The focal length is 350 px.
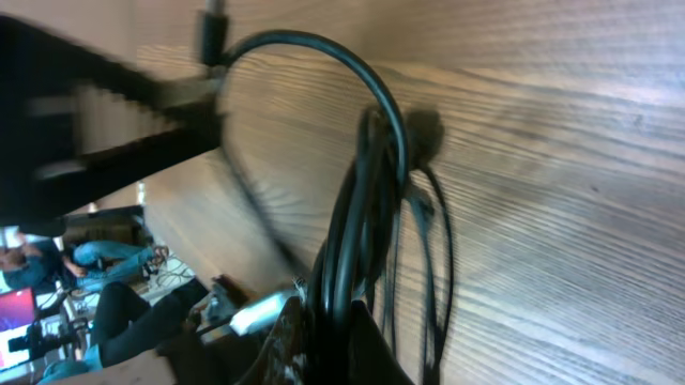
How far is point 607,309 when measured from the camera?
219 millimetres

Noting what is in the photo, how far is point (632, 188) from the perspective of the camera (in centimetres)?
20.3

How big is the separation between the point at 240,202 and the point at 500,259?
1.249 feet

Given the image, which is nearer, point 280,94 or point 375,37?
point 375,37

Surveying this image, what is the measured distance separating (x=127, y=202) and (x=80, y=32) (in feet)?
1.253

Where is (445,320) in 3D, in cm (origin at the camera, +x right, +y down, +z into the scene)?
(9.3, 11.4, 30.4)

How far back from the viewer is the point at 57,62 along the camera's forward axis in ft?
0.361

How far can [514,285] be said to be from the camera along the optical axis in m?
0.258

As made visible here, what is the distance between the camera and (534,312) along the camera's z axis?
25.0 cm

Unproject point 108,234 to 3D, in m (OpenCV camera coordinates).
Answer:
(-2.363, 0.449, 3.525)

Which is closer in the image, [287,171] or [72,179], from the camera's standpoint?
[72,179]

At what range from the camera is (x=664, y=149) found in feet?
0.627

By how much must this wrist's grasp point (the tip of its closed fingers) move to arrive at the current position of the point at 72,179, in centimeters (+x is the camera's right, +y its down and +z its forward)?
(-9.4, -3.9, 2.7)

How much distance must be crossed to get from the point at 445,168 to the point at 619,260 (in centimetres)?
12.8

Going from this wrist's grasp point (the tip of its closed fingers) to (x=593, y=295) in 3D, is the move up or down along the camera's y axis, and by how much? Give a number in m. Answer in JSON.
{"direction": "down", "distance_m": 0.033}

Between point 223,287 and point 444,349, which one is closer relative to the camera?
point 444,349

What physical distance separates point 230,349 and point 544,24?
47.3 cm

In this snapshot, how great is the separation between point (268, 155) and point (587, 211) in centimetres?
35.3

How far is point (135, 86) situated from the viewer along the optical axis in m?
0.130

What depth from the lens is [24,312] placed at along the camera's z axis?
2.220 metres

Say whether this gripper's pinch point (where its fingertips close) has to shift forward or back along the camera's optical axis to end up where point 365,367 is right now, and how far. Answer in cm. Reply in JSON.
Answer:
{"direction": "back", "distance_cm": 3.5}

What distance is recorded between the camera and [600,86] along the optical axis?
0.206m

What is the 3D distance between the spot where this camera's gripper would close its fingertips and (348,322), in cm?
1.8

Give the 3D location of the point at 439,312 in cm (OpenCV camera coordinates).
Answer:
(8.9, 10.8, 30.7)

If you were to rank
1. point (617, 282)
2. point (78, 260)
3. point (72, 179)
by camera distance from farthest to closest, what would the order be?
point (78, 260)
point (617, 282)
point (72, 179)

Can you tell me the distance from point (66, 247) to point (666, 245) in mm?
4165

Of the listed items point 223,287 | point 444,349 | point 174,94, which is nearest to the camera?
point 174,94
